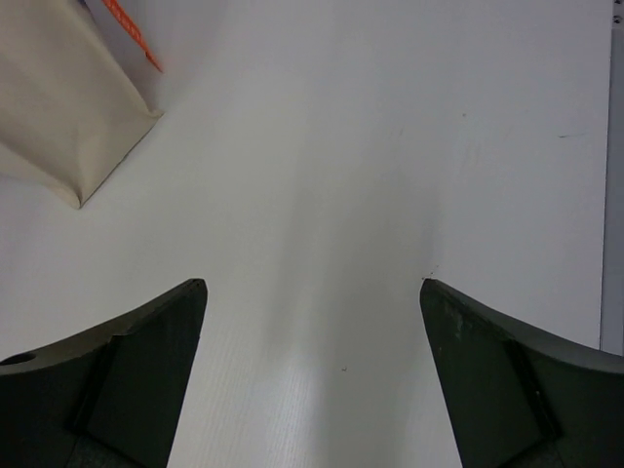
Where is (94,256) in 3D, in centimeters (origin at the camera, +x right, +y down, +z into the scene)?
(-24.4, 2.1, 41.6)

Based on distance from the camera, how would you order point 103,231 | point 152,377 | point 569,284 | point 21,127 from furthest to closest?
point 103,231
point 569,284
point 21,127
point 152,377

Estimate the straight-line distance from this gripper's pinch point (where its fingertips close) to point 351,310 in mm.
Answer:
251

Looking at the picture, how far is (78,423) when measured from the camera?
73 mm

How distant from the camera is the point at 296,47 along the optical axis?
474mm

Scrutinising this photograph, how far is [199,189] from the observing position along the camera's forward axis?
1.413ft

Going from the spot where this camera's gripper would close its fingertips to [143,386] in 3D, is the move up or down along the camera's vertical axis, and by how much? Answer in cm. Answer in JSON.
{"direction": "down", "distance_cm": 1.9}

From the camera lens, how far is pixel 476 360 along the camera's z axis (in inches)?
3.87

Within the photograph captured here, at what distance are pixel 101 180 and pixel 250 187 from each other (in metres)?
0.170

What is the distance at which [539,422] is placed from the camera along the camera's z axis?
7.0cm

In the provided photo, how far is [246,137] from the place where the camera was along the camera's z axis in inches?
17.51

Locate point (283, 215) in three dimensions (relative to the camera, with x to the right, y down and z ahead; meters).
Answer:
(-0.036, -0.024, 0.419)

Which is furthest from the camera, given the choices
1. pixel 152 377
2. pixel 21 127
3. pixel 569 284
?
pixel 569 284

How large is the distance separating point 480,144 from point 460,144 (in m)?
0.022

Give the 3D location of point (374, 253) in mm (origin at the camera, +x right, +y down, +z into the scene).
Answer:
(62, 16, 406)

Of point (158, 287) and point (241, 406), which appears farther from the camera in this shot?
point (158, 287)

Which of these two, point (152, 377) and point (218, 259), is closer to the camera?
point (152, 377)

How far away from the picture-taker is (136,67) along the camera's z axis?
0.475 m

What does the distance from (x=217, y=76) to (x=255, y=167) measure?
0.438ft

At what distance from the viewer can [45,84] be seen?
1.108 feet

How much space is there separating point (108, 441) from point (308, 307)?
31.4 cm

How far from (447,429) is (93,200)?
0.448 m

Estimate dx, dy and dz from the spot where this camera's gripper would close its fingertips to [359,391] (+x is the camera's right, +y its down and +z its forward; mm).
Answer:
(44, 130, 223)

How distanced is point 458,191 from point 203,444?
14.52 inches

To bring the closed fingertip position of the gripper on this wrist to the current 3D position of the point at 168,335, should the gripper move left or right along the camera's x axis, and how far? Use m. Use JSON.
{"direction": "left", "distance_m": 0.043}

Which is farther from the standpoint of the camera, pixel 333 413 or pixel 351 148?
pixel 351 148

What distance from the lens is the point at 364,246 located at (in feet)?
1.337
